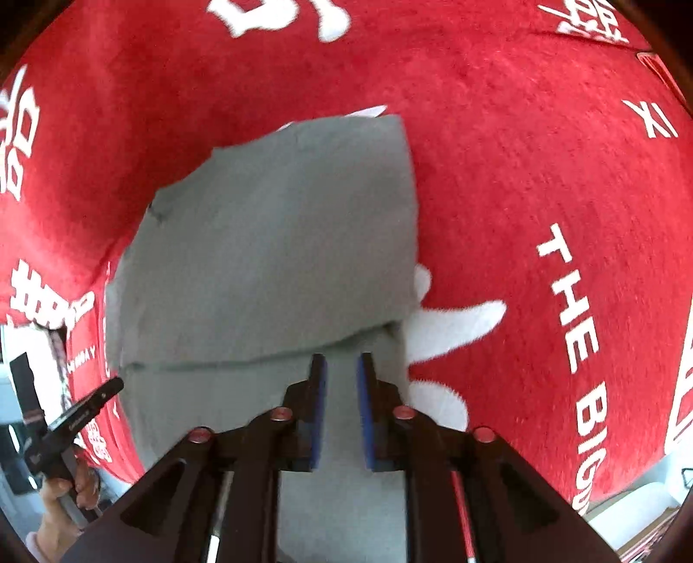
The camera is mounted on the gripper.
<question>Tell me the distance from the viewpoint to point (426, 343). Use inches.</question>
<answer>5.5 in</answer>
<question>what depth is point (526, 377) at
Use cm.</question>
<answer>11.7 cm</answer>
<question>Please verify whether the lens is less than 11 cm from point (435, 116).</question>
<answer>No</answer>
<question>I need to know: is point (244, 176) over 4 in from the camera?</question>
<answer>Yes</answer>
